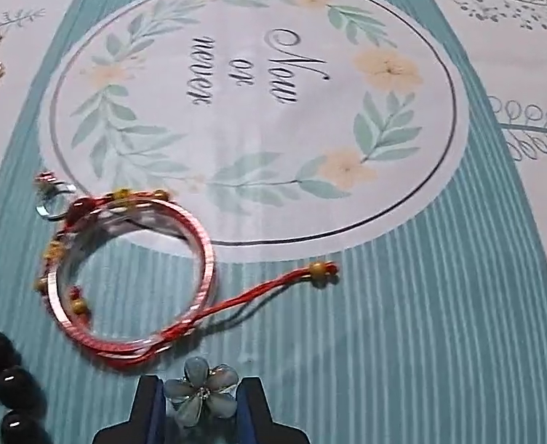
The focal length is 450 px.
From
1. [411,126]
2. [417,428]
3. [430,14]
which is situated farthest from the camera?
[430,14]

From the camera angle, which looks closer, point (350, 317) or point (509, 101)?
point (350, 317)

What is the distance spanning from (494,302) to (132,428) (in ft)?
0.411

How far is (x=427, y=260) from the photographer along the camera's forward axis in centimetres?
15.2

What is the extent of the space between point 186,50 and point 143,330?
0.145m

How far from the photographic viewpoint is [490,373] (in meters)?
0.130

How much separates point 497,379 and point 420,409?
0.030 metres

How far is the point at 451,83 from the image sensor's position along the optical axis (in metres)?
0.201

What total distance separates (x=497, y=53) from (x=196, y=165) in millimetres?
182

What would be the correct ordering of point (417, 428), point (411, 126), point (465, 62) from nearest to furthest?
1. point (417, 428)
2. point (411, 126)
3. point (465, 62)

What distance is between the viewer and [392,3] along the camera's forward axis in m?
0.239

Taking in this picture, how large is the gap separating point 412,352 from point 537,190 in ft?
0.316

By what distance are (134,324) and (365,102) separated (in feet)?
0.440

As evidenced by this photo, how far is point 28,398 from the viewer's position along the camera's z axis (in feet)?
0.399

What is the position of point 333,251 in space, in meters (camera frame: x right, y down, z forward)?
(0.021, 0.010, 0.154)

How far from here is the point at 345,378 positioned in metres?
0.131

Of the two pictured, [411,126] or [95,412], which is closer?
[95,412]

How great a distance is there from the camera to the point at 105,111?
19.2 centimetres

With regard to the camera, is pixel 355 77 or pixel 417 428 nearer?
pixel 417 428

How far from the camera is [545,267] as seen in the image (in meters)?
0.151

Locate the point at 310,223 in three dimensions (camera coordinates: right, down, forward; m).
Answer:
(0.013, 0.000, 0.159)

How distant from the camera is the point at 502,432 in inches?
4.73

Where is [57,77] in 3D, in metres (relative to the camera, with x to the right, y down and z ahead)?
(-0.110, -0.081, 0.209)
